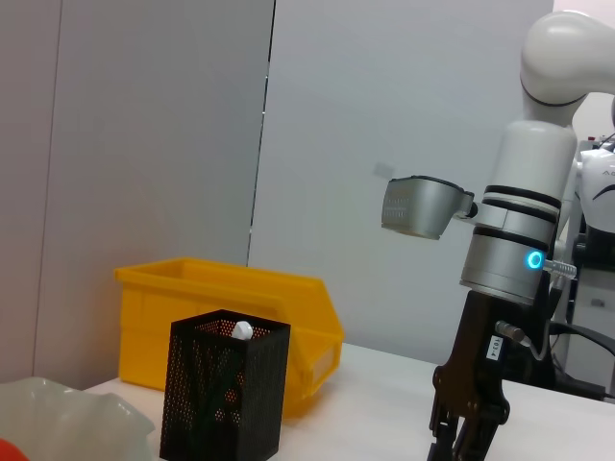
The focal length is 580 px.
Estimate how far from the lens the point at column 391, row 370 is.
76.1 cm
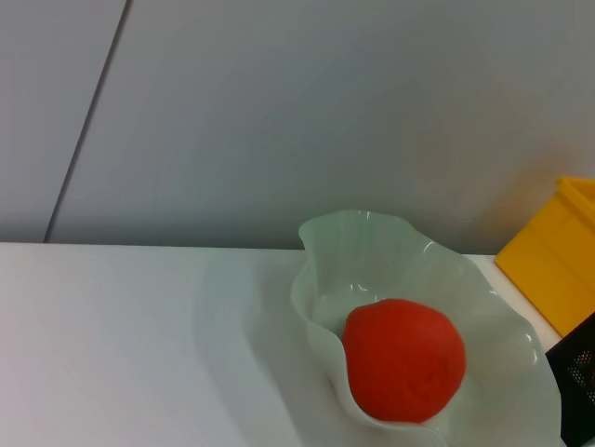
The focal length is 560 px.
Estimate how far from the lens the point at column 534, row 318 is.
58.3 cm
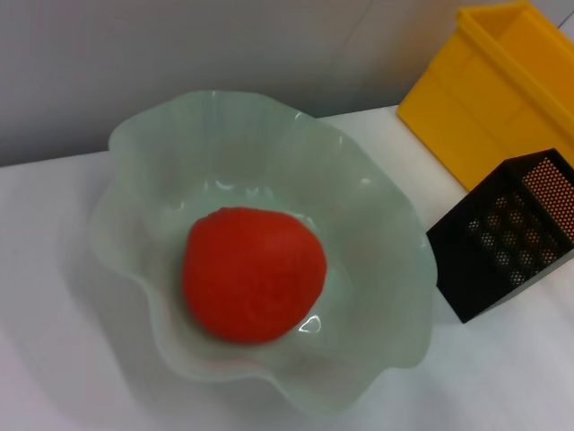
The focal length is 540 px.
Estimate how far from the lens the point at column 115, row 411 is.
27.6 cm
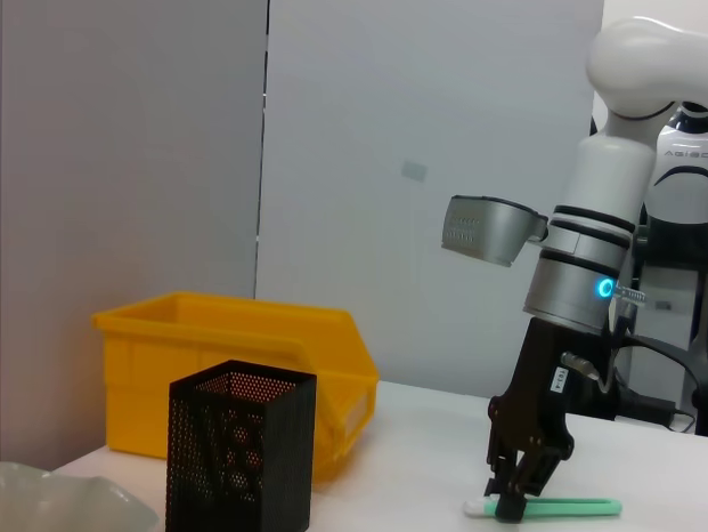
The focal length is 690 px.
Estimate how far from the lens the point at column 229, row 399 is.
42.3 cm
